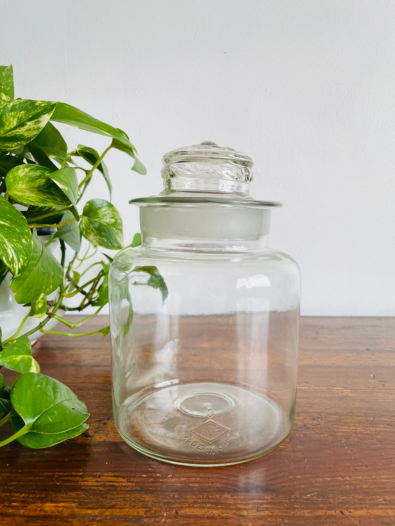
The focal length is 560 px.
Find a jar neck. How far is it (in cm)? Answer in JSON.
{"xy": [204, 228], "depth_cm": 44.1}
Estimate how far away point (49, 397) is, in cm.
39.2
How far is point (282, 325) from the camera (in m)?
0.48
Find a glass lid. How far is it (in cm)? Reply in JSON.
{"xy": [206, 179], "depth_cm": 44.3}
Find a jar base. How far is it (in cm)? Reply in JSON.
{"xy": [202, 423], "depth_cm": 44.4}
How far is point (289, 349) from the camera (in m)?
0.48
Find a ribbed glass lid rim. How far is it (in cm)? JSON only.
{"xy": [205, 201], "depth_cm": 40.8}
